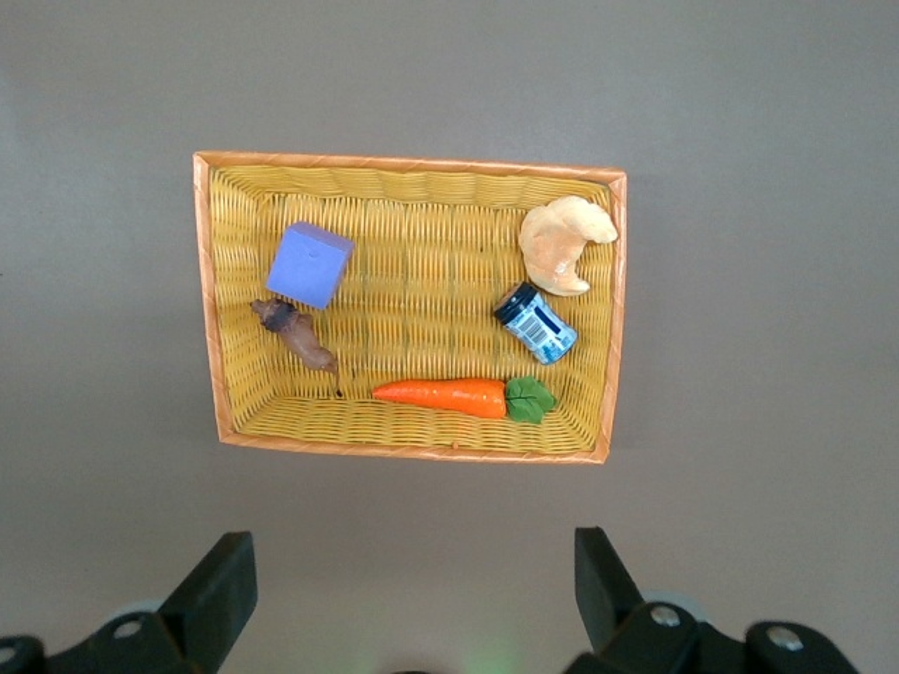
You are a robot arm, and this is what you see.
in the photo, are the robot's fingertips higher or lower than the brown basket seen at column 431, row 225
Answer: Lower.
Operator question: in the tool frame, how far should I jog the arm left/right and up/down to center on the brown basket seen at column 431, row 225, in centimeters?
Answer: Left: 0.7 cm and up: 12.9 cm.
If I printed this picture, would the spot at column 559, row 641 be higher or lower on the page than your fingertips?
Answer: Lower.
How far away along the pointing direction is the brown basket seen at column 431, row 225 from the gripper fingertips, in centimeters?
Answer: About 40.4 cm.
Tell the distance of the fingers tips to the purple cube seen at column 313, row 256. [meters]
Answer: About 0.383 m.
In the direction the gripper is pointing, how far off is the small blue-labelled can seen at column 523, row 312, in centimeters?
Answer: About 37.0 cm.
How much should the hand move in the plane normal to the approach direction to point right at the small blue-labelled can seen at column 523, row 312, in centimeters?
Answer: Right: 8.2 cm and up: 4.3 cm.
